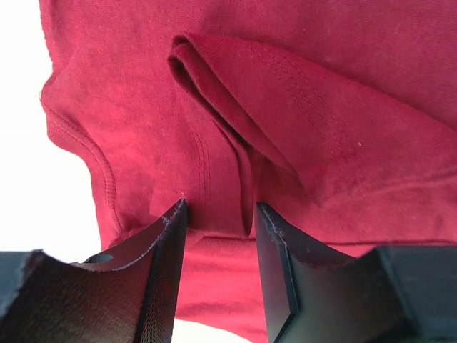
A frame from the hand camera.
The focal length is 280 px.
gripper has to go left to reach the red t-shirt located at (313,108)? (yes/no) No.
